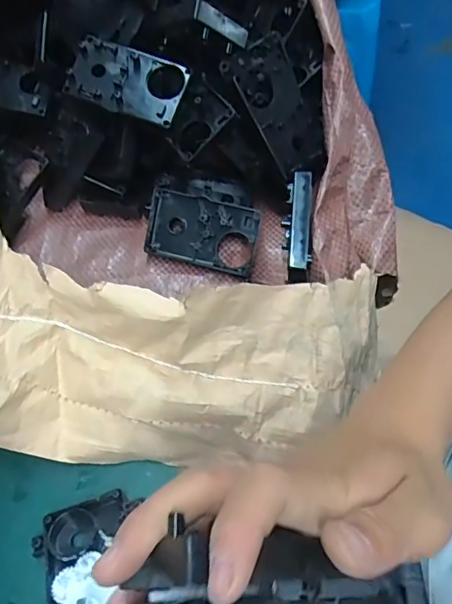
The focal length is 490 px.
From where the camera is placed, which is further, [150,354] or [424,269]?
[424,269]

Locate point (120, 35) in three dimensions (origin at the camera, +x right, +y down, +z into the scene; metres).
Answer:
(-0.096, -0.243, 0.454)

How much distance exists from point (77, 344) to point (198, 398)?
10.8 cm

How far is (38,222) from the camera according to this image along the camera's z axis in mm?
502

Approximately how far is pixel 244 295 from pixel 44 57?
31.4 cm

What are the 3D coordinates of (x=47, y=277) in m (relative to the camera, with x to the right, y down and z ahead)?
(-0.139, -0.019, 0.386)

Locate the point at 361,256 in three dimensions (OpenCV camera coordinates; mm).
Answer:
(119, -40, 435)

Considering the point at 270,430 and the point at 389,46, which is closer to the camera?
the point at 270,430

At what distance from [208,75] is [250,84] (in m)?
0.043

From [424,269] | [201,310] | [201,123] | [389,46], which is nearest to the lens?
[201,310]

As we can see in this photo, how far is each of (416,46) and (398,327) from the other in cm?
135.2

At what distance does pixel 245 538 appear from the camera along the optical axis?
0.525 feet

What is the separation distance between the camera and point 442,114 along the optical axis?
2014 mm

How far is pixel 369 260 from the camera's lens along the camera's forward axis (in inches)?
16.92

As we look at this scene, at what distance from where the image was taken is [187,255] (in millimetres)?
469

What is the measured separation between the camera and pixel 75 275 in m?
0.469

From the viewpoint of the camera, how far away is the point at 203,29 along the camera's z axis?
408mm

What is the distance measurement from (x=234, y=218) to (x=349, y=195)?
105 mm

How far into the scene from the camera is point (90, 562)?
331 mm

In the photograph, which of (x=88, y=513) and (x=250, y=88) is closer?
(x=88, y=513)

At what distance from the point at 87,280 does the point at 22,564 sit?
0.787ft

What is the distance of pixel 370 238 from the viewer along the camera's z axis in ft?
1.428

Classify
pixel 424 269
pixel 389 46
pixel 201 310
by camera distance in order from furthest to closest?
pixel 389 46
pixel 424 269
pixel 201 310
